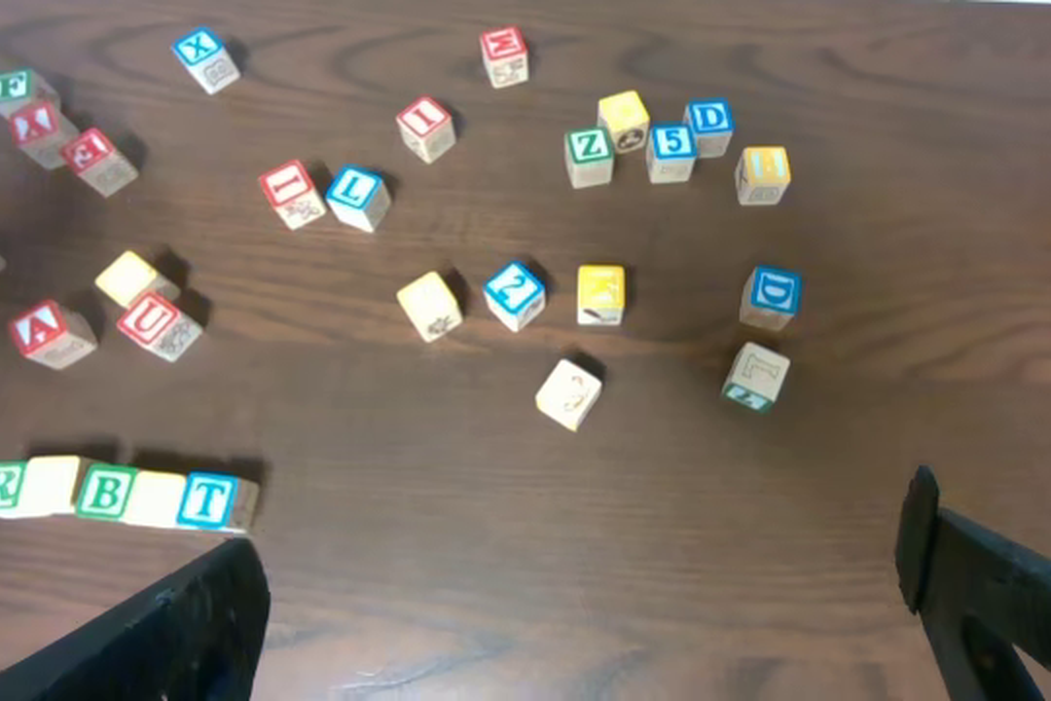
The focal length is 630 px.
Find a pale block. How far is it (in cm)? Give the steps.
Location: (569, 392)
Endpoints: (553, 417), (583, 369)
Size in pixels = sqrt((583 - 553)^2 + (417 - 369)^2) = 57 px
Physical size: about 3.5 cm
Distance from the camera = focal length * physical size / size in pixels = 630 * 3.5 / 57 = 38.7 cm
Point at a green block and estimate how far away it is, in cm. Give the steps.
Location: (111, 478)
Endpoints: (97, 518), (113, 466)
Size in pixels = sqrt((113 - 97)^2 + (518 - 466)^2) = 54 px
Physical size: about 3.0 cm
Distance from the camera = focal length * physical size / size in pixels = 630 * 3.0 / 54 = 35.0 cm
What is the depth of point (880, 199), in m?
0.478
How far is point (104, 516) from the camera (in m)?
0.364
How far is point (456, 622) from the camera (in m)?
0.374
